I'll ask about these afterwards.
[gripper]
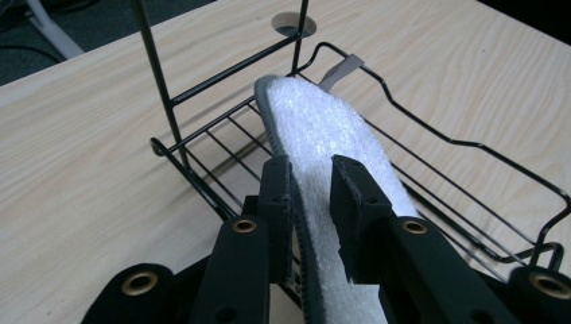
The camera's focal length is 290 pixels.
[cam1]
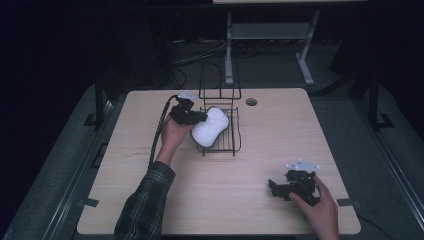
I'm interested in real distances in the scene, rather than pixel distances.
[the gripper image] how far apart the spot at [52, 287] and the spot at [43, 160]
8.8 cm
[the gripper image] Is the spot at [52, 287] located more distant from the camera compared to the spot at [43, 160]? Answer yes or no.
no
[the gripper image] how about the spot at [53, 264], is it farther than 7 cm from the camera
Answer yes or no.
yes
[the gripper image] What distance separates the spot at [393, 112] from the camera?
26.2 cm
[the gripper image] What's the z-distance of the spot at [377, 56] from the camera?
30.6 cm
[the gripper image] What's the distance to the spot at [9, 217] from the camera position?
17.2 cm
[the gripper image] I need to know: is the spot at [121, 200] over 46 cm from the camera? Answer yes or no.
no
